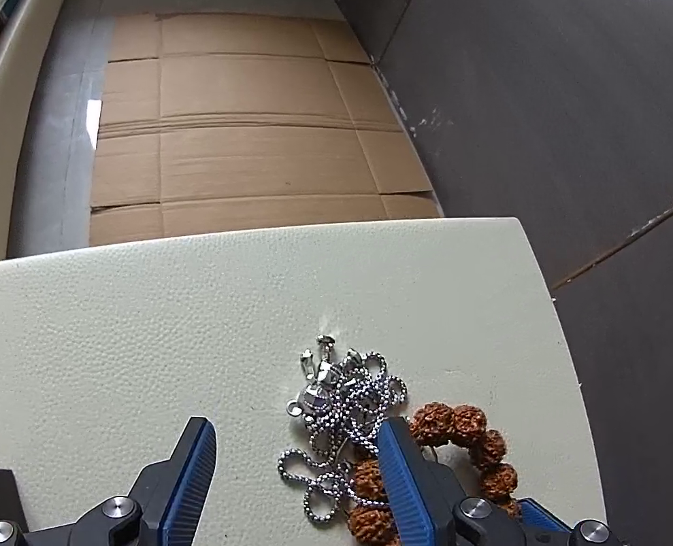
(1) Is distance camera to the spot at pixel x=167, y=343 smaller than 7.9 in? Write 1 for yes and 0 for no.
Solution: 1
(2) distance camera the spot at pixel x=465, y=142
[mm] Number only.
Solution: 772
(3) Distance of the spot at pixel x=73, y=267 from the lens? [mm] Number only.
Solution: 159
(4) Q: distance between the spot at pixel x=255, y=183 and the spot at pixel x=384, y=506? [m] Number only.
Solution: 0.676
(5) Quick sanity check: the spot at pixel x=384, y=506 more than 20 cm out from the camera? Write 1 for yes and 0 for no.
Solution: 0
